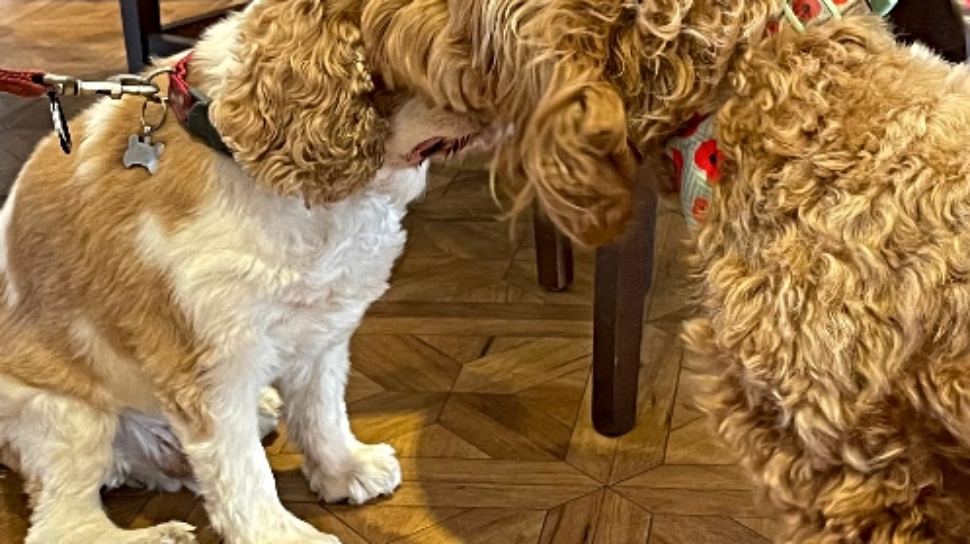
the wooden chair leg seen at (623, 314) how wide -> Looks like 0.1 ft.
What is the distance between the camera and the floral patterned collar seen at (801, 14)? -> Estimated at 3.6 ft.
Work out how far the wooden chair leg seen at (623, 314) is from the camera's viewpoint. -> Its depth is about 4.9 ft.
